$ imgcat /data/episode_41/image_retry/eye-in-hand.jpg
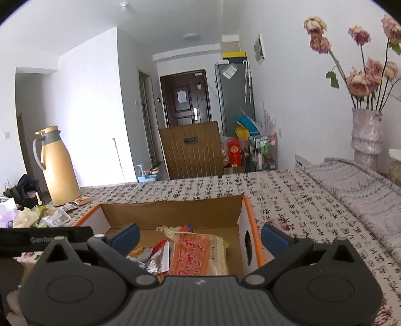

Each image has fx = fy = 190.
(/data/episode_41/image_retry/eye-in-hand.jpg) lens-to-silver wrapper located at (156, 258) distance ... 25.9 centimeters
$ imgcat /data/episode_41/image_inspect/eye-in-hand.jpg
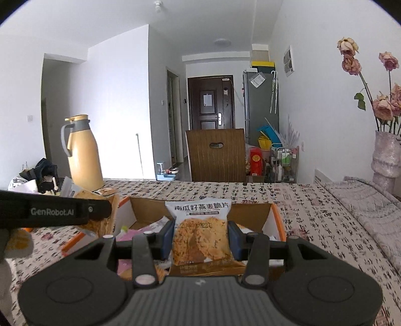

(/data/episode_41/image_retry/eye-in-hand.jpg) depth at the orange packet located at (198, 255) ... 20.2 centimeters
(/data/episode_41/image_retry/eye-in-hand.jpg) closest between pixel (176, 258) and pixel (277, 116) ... pixel (176, 258)
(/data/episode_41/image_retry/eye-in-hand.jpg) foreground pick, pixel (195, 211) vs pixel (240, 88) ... pixel (195, 211)
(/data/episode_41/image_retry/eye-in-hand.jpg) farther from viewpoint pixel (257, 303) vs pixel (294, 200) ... pixel (294, 200)
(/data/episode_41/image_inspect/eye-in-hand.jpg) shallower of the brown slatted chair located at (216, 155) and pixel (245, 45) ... the brown slatted chair located at (216, 155)
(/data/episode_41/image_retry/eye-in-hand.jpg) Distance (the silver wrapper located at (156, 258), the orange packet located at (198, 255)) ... 9.1 centimeters
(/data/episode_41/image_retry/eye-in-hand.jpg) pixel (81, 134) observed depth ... 259.7 centimeters
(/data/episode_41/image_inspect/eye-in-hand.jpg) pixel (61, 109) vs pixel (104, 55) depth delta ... 46.3 centimeters
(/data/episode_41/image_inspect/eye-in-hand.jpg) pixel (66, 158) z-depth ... 316.6 centimeters
